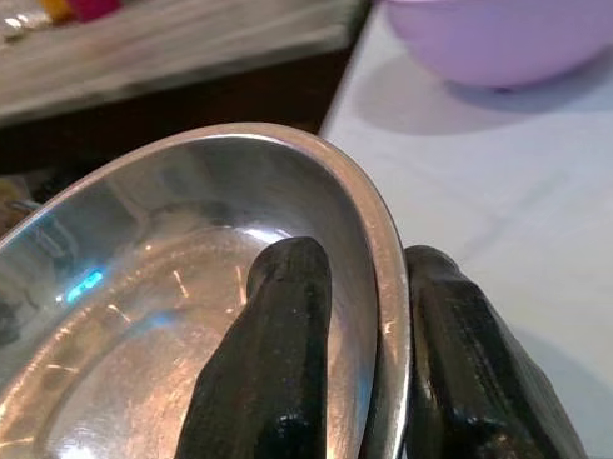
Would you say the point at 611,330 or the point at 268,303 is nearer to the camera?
the point at 268,303

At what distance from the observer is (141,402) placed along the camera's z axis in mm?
149

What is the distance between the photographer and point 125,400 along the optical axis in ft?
0.50

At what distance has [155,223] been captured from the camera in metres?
0.18

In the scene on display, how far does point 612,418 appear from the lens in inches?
4.64

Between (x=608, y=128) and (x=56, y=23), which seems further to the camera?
(x=56, y=23)

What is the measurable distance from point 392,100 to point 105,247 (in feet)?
0.60

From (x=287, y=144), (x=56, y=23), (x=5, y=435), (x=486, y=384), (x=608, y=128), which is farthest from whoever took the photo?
(x=56, y=23)

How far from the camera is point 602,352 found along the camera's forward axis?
132 mm

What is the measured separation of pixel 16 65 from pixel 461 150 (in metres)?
0.77

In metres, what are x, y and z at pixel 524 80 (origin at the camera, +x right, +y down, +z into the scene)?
(0.102, -0.070, 0.232)

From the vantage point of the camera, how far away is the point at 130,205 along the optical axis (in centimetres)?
17.2

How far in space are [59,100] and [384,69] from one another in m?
0.37

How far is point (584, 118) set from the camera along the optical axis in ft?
0.69

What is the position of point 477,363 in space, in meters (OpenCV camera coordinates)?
(0.022, 0.017, 0.064)

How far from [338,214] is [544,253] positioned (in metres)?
0.09

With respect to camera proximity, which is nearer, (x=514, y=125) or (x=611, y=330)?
(x=611, y=330)

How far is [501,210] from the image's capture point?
0.19 m

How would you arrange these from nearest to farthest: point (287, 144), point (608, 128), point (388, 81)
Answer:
point (287, 144) < point (608, 128) < point (388, 81)

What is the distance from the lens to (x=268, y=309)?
7.2 centimetres

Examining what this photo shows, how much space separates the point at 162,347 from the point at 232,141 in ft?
0.22

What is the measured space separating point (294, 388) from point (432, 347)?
0.02 metres

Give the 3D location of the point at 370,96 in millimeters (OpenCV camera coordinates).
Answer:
(39, -81, 307)
